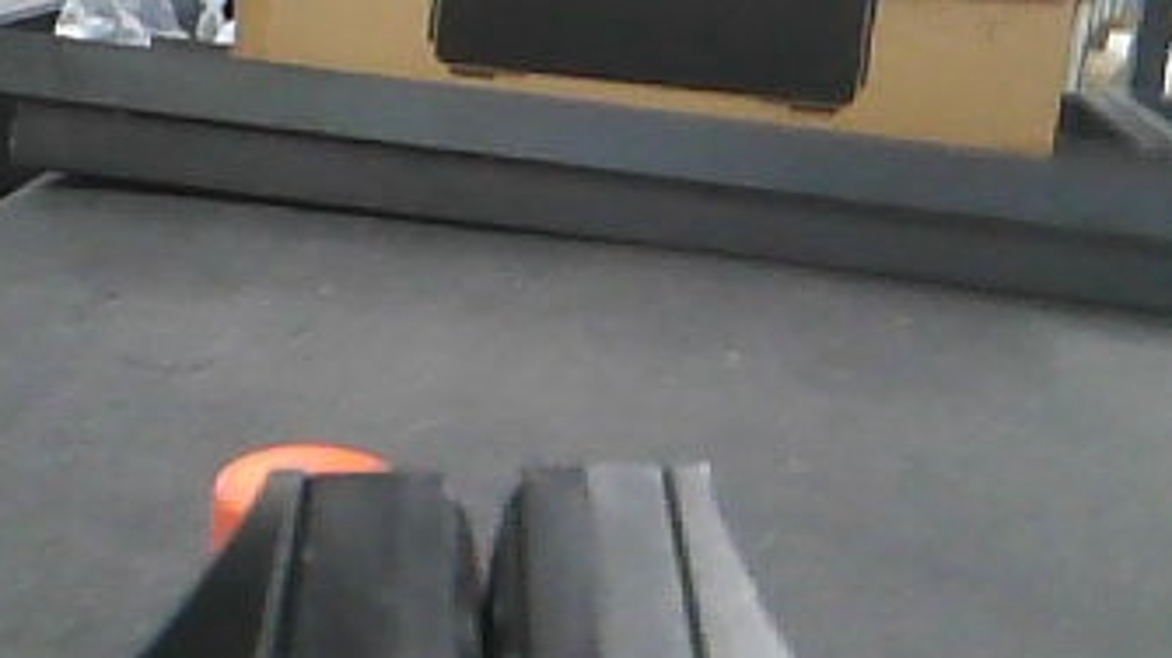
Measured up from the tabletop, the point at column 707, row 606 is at 21.1 centimetres.
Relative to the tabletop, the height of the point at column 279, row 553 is 21.1 centimetres.
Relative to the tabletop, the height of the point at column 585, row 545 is 21.2 centimetres.
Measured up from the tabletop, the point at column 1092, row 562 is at 0.0 centimetres.
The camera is 25.7 centimetres above the tabletop.
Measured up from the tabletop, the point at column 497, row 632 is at 20.9 centimetres.
